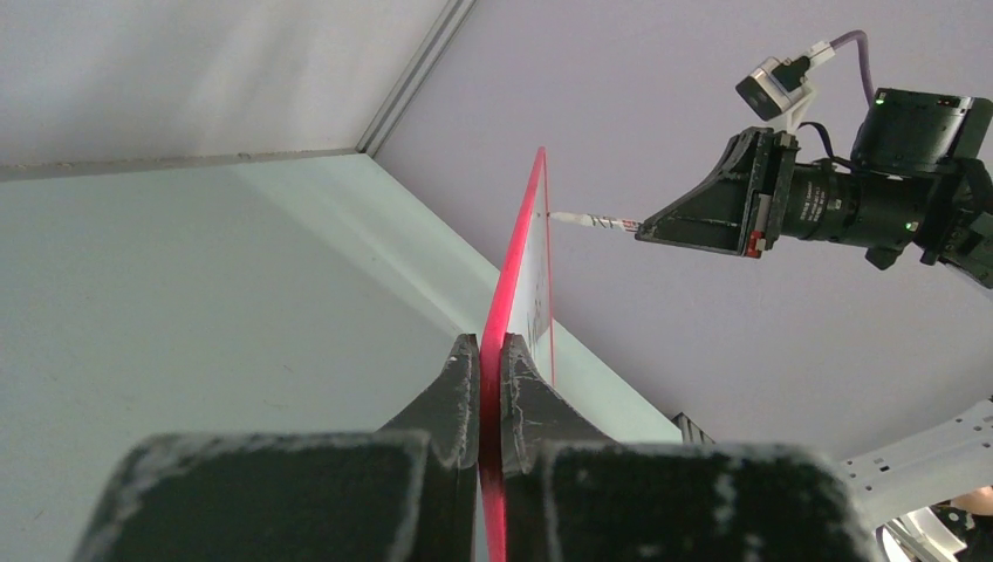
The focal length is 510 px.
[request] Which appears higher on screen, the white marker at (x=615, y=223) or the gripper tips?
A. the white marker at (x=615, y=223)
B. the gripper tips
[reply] A
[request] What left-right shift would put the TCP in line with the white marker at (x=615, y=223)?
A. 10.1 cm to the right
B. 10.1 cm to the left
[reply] A
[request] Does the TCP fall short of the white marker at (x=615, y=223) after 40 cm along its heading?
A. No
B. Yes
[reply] A
